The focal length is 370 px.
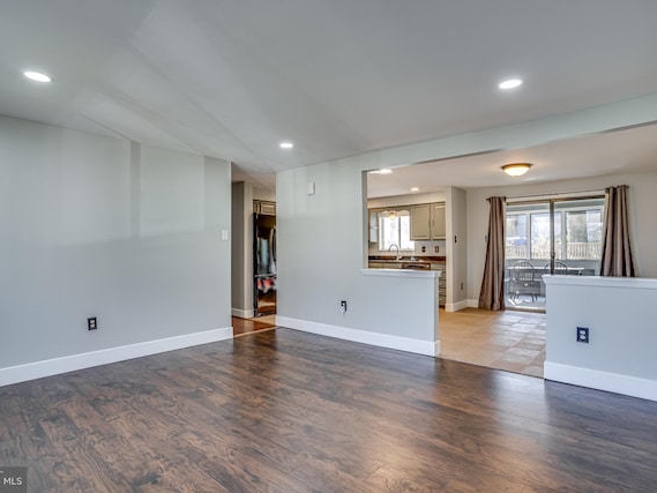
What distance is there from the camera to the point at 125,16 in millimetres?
1832

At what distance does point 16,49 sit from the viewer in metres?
2.07

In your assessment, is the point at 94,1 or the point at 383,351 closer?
the point at 94,1

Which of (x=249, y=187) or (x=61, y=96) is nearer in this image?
(x=61, y=96)

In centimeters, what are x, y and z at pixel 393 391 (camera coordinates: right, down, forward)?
(50, 114, 291)

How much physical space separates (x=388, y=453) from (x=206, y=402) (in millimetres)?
1388

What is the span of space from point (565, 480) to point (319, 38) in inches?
102

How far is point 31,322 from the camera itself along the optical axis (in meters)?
3.16

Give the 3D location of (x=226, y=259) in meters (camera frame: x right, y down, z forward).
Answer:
(-1.32, 0.16, 4.72)

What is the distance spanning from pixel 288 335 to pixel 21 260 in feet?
9.55

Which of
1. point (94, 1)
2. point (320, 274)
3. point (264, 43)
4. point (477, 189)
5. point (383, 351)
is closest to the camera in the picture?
point (94, 1)

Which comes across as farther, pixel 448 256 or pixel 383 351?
pixel 448 256

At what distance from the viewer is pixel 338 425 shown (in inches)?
92.0

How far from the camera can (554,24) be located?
6.33 ft

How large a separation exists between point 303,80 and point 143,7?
3.53ft

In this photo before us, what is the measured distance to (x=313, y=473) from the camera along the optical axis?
1.82 m

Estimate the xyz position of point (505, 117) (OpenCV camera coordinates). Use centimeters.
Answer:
(152, -111, 322)

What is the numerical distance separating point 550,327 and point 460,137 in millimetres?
1942

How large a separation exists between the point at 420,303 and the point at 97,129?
367 cm

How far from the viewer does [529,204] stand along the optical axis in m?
6.90

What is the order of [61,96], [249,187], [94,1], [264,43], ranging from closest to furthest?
1. [94,1]
2. [264,43]
3. [61,96]
4. [249,187]

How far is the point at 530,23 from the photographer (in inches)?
75.7

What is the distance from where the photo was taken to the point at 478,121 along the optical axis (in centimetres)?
334
